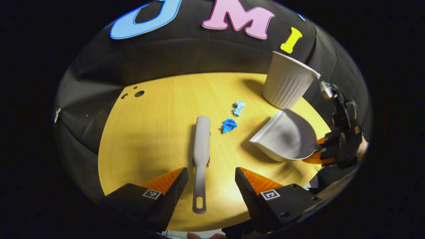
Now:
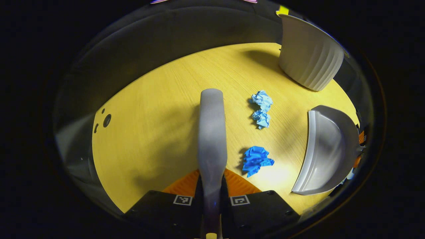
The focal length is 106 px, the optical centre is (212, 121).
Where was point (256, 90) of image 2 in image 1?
[239, 100]
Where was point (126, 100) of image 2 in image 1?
[161, 86]
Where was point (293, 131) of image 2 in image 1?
[254, 122]
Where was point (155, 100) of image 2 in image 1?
[184, 92]
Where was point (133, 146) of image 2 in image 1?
[162, 110]
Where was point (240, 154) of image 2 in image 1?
[221, 123]
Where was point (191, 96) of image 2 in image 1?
[204, 95]
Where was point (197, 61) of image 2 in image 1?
[212, 79]
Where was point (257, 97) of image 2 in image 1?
[237, 102]
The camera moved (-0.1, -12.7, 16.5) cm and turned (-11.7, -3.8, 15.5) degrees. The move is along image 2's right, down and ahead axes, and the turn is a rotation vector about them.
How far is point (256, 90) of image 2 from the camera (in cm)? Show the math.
In image 1: (239, 100)
Lens distortion: too large to triangulate
Estimated depth ~ 20.6 cm
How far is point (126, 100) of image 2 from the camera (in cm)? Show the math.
In image 1: (161, 86)
Lens distortion: too large to triangulate
Estimated depth ~ 23.2 cm
